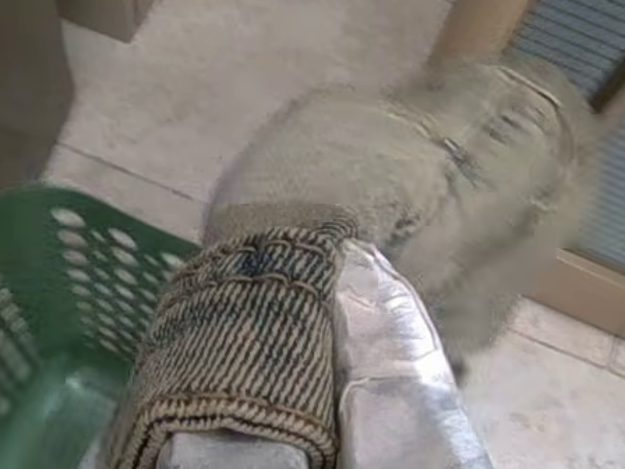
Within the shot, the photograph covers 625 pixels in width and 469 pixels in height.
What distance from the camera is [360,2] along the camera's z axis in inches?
41.84

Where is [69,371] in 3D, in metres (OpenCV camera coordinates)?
(-0.213, 0.120, 0.772)

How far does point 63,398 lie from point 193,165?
0.297 metres

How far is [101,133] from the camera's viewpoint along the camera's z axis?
0.947 metres

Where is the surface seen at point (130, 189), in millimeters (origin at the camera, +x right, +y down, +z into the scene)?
(-188, -47, 927)

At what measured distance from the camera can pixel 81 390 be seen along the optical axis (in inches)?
30.32

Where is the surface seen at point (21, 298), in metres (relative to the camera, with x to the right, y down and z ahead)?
(-0.221, 0.048, 0.671)

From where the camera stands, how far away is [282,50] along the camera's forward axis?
1.025 m

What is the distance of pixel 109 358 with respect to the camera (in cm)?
78.2

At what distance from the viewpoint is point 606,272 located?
80.8cm

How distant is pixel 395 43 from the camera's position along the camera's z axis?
1.048 metres

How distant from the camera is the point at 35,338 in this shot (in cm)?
73.6

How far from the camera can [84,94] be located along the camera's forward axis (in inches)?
37.84
